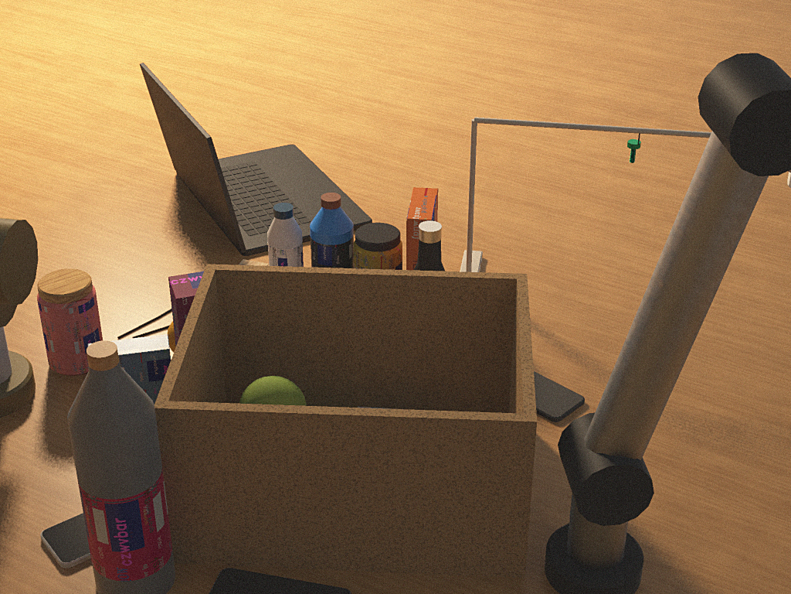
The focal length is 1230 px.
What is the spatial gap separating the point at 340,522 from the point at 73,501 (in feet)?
1.169

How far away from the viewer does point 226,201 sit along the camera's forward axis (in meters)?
1.936

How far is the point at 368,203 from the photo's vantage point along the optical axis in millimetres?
2162

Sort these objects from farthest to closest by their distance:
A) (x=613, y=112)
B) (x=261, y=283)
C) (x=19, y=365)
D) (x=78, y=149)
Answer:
1. (x=613, y=112)
2. (x=78, y=149)
3. (x=19, y=365)
4. (x=261, y=283)

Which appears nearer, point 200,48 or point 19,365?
point 19,365

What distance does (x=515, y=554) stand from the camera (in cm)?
136.9

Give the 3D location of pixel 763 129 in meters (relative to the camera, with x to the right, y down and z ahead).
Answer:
(0.319, -0.145, 1.069)

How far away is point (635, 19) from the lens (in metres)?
2.987

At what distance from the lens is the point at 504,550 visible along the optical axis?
136.7 centimetres

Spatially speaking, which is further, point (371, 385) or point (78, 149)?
point (78, 149)

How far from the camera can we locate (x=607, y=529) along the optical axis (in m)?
1.317

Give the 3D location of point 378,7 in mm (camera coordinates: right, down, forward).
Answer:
(-41, -718, 3062)

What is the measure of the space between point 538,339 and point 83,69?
1.391 metres

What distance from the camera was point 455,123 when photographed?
2.459 meters

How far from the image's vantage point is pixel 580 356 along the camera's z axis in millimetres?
1760

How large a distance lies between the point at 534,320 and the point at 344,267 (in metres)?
0.299

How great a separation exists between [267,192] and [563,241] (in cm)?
52.7

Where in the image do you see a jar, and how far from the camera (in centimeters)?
(69, 319), 166.4 centimeters

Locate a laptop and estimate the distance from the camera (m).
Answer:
(243, 178), 2.218 m
